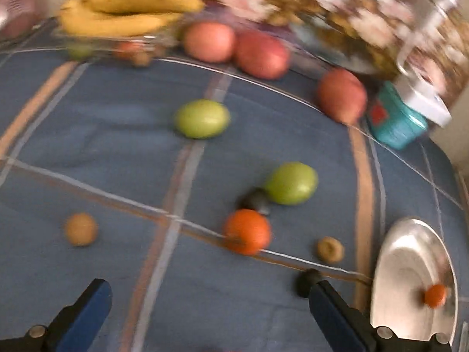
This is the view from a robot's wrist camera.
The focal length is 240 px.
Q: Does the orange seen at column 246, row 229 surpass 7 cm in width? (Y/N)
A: N
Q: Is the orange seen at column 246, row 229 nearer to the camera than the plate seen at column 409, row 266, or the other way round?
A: the orange
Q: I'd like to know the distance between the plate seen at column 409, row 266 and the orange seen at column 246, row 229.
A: about 25.6 cm
